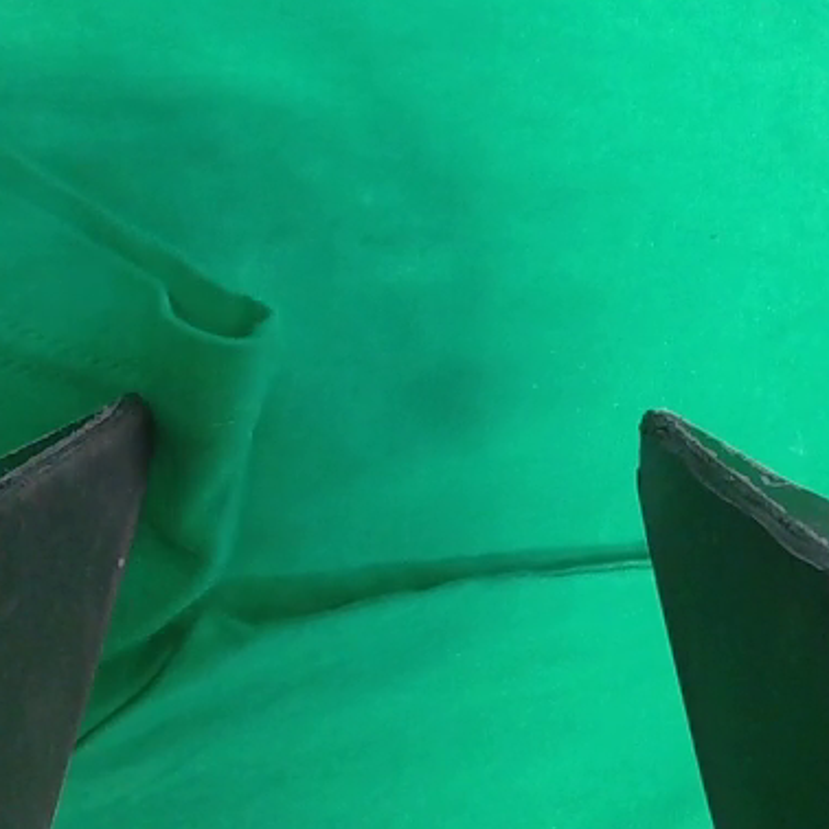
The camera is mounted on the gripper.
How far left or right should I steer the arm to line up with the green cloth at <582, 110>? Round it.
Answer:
2 in right, more or less.
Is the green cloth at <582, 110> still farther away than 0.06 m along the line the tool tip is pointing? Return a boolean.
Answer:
True
